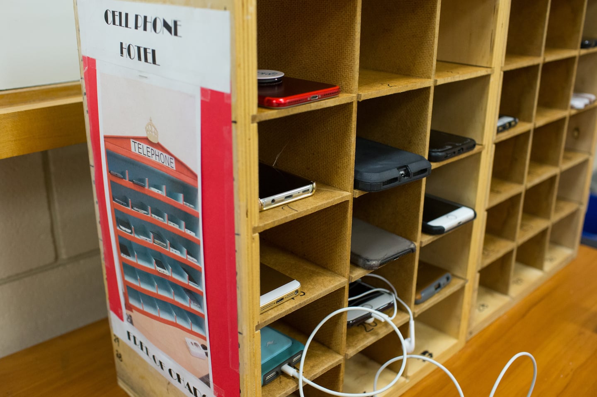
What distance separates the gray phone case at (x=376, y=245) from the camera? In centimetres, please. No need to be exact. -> approximately 109 centimetres
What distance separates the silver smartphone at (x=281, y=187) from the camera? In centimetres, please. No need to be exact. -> approximately 96 centimetres
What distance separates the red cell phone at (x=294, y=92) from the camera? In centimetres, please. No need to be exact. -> approximately 91 centimetres
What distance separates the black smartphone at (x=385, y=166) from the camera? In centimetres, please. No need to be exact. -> approximately 102 centimetres
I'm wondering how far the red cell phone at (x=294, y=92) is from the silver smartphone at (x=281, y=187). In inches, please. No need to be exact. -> approximately 5 inches
